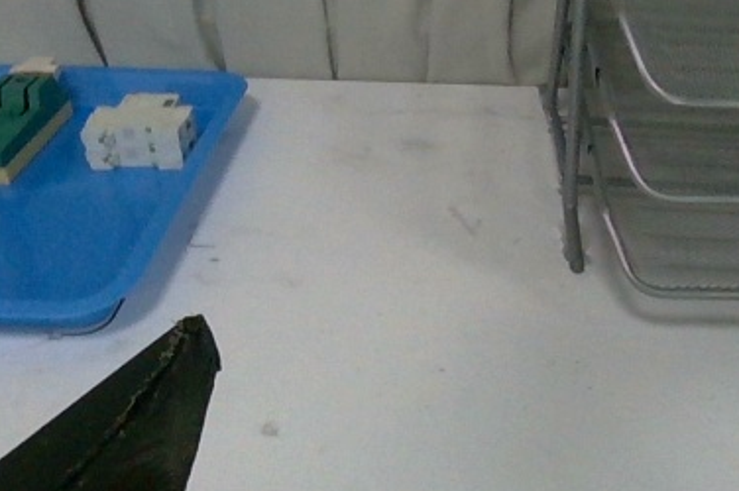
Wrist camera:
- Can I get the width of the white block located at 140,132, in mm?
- 86mm
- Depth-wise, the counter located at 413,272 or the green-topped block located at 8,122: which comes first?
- the counter
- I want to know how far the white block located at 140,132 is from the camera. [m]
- 0.608m
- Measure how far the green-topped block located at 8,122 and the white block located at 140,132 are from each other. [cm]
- 11.1cm
